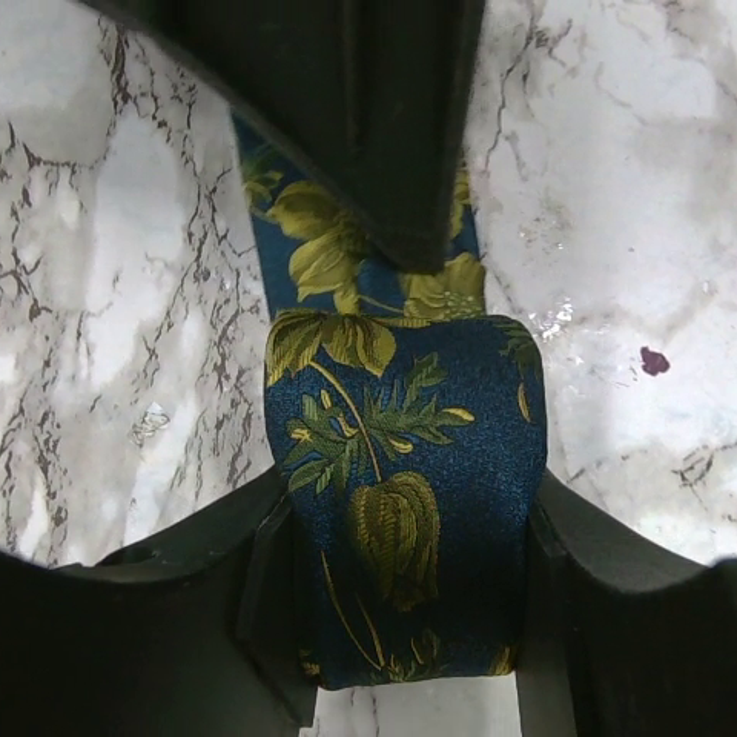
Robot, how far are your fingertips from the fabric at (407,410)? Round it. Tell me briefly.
The separation between the fingertips and the fabric at (407,410) measures 0.05 m.
